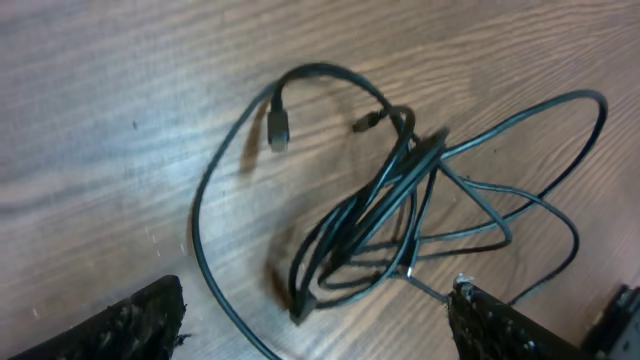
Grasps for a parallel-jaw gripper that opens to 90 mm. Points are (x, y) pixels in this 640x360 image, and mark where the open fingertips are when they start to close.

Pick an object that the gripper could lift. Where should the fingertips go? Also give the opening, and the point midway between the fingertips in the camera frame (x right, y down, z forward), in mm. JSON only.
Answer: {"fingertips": [[480, 120], [493, 149]], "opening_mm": 33, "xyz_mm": [166, -46, 324]}

